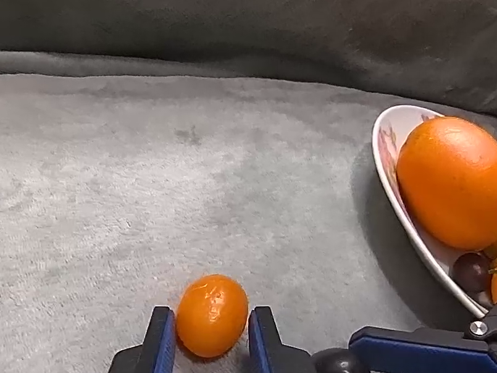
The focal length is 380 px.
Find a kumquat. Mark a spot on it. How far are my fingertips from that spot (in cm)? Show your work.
Where the fingertips would meet: at (212, 319), depth ≈ 13.1 cm
Kumquat: at (211, 315), depth ≈ 11.7 cm
Forward = object depth - fingertip depth = 11.7 - 13.1 = -1.4 cm
Right of the fingertips ≈ 0.0 cm
Down from the fingertips ≈ -0.5 cm
Distance = sqrt(forward^2 + right^2 + down^2) = sqrt((-1.4)^2 + 0.0^2 + (-0.5)^2) = 1.5 cm
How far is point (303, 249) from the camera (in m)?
0.167
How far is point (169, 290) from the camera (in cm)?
13.9
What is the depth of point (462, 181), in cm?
15.4
